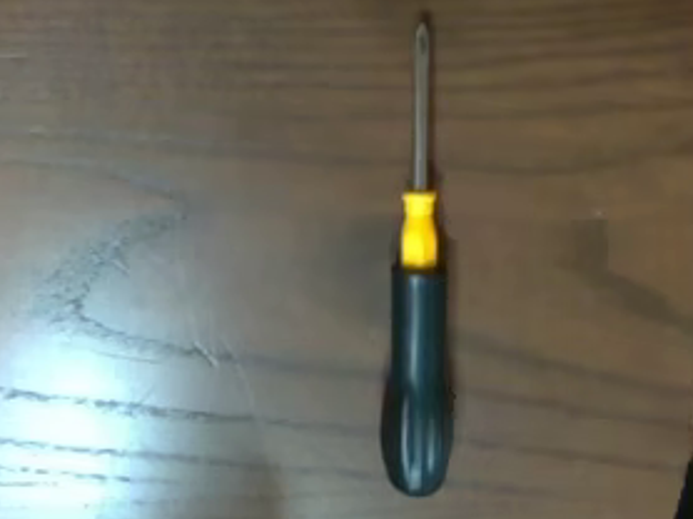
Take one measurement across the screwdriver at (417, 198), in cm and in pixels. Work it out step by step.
True span ≈ 14.7 cm
Edge pixels: (417, 26), (417, 495)
Span in pixels = 495 - 26 = 469 px
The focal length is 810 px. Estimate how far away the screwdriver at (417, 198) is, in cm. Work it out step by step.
Depth = focal length × true span / span in pixels = 810 × 14.7 / 469 = 25.4 cm
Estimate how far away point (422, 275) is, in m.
0.25
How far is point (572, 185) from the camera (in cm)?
25.7
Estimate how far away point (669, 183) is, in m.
0.26
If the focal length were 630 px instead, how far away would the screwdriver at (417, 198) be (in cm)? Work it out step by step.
Depth = focal length × true span / span in pixels = 630 × 14.7 / 469 = 19.7 cm
